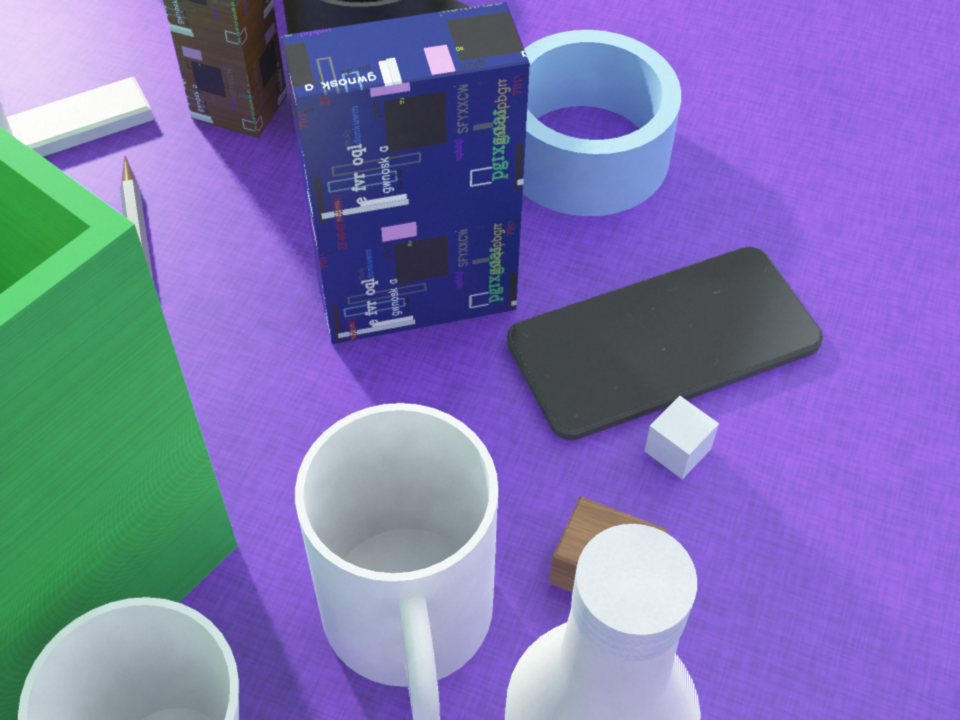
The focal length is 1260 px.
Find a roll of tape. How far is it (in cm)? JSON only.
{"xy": [610, 87], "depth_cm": 72.4}
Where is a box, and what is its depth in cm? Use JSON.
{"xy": [412, 166], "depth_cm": 54.9}
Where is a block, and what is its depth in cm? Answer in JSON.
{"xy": [681, 437], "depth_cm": 58.3}
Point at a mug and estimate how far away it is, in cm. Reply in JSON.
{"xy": [401, 521], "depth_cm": 56.9}
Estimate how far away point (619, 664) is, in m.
0.32
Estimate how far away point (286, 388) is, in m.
0.62
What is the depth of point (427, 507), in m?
0.56
